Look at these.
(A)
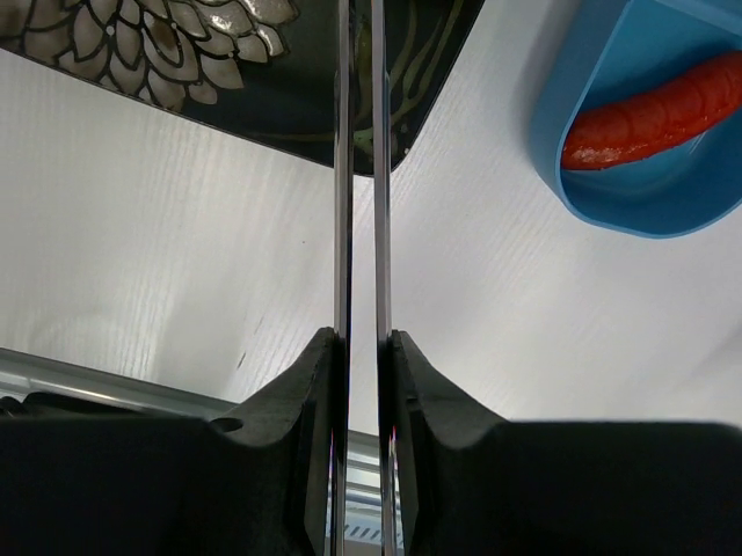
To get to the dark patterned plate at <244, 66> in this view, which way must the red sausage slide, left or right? left
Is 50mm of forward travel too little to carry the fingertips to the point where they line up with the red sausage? yes
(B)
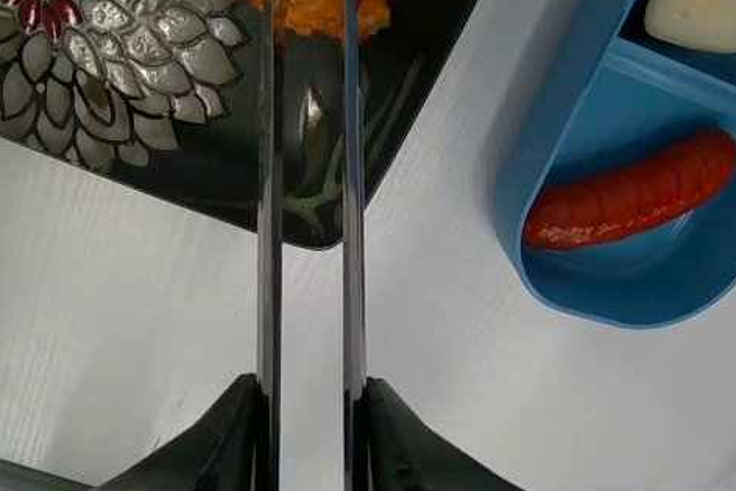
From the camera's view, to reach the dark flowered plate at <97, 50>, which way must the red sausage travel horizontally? left
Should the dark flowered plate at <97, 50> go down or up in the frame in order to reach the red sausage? down
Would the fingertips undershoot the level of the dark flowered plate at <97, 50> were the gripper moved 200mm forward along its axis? no
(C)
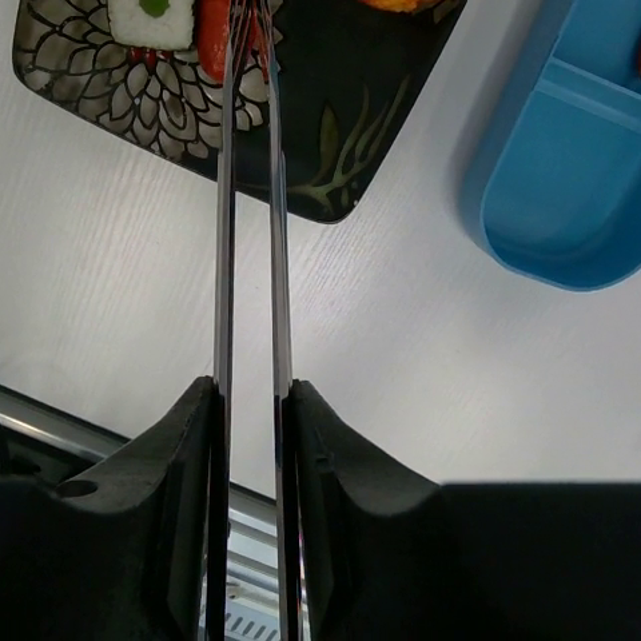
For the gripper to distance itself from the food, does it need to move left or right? right
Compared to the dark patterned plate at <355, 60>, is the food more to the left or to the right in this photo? left
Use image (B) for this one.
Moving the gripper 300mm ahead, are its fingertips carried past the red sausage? yes
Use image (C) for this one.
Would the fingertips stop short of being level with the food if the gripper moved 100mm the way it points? yes
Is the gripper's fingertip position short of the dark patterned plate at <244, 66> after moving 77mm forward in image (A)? yes
